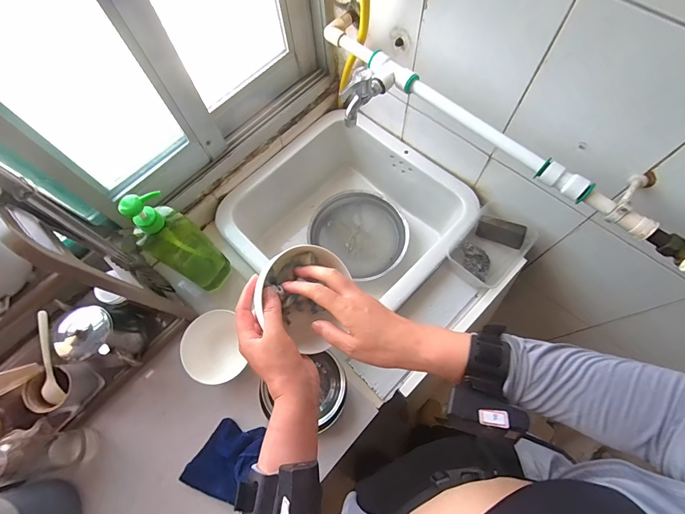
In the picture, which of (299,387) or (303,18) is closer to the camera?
(299,387)

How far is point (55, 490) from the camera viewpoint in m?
0.60

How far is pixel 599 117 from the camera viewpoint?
485mm

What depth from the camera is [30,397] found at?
1.923 ft

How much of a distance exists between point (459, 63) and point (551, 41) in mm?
165

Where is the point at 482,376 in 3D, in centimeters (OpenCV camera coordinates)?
(13.2, 11.3, 32.8)

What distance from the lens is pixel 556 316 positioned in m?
0.94

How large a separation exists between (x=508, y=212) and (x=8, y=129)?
0.84 m

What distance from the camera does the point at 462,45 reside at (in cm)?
56.6

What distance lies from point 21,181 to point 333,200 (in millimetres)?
621

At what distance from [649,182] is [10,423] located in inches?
41.40

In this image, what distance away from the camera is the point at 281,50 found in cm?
73.5

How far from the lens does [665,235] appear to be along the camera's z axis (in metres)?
0.47

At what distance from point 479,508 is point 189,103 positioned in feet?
2.24

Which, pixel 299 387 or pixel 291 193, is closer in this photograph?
pixel 299 387

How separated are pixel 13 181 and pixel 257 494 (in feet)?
1.31

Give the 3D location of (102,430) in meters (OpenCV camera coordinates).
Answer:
(-0.443, 0.321, 0.643)

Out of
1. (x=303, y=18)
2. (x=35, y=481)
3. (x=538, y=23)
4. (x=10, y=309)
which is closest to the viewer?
(x=10, y=309)

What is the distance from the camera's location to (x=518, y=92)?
1.740ft

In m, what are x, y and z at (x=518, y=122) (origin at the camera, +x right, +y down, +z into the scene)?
(0.286, -0.219, 0.565)

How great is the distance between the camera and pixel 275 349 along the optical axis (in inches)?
14.17

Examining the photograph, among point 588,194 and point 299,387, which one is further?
point 588,194

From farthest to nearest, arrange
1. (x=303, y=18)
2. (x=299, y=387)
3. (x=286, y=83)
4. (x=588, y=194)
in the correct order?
(x=286, y=83), (x=303, y=18), (x=588, y=194), (x=299, y=387)
